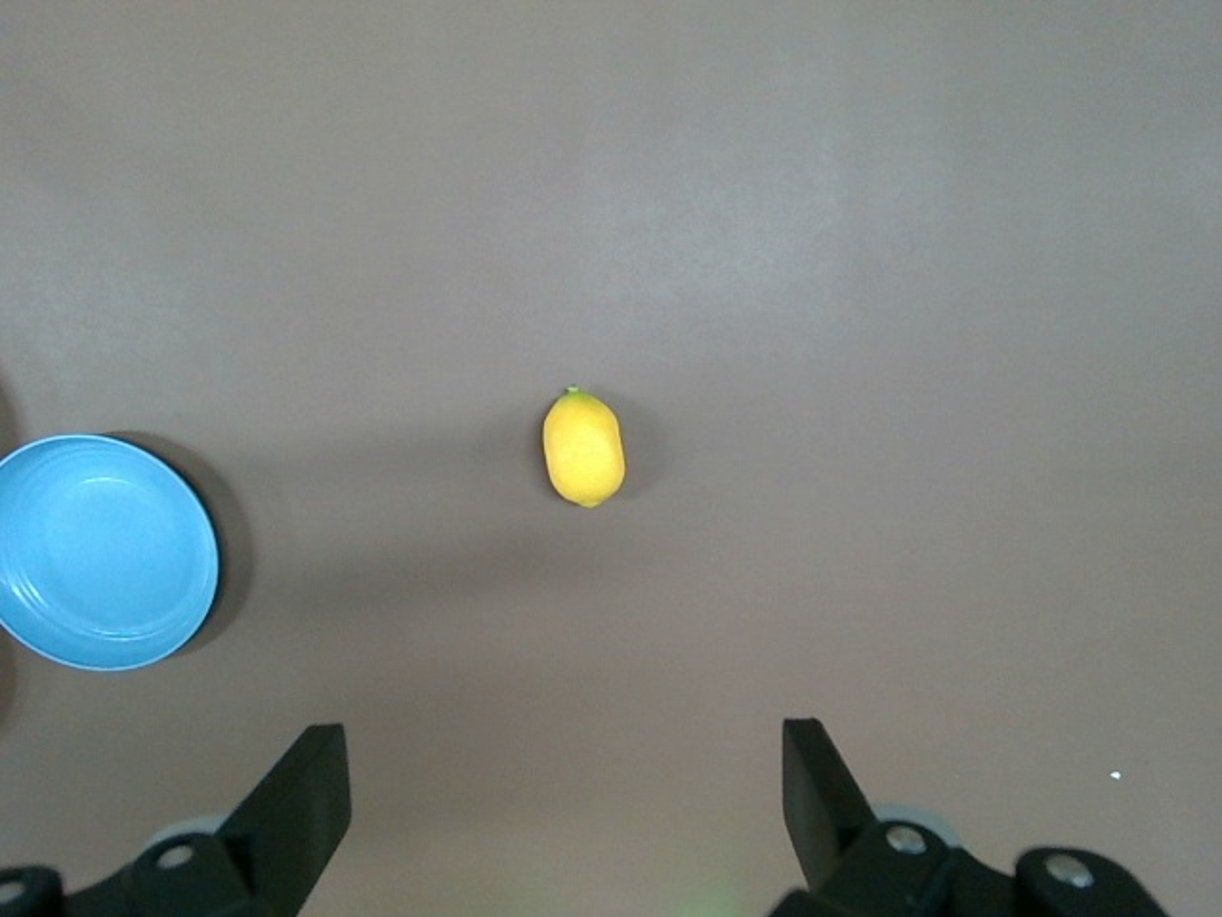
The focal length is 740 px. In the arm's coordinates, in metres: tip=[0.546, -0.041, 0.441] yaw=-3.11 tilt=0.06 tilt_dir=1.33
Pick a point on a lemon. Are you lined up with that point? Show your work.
Lemon: at (583, 449)
Going straight down, the gripper lands at: (603, 455)
Gap right in the picture ≈ -0.015 m
Gap up in the picture ≈ 0.003 m
Picture right, in the arm's axes = (cos(yaw), sin(yaw)) = (cos(-3.11), sin(-3.11)) = (-1.000, -0.032)
Picture up, in the arm's axes = (-sin(yaw), cos(yaw)) = (0.032, -1.000)
Move = gap right × picture right + gap up × picture up = -0.015 × (-1.000, -0.032) + 0.003 × (0.032, -1.000) = (0.015, -0.003) m
Target = tip + move = (0.546, -0.041) + (0.015, -0.003) = (0.561, -0.044) m
Length of the move = √(0.015² + (-0.003)²) = 0.015 m
Lined up (within 0.02 m)? 0.015 < 0.02, so yes
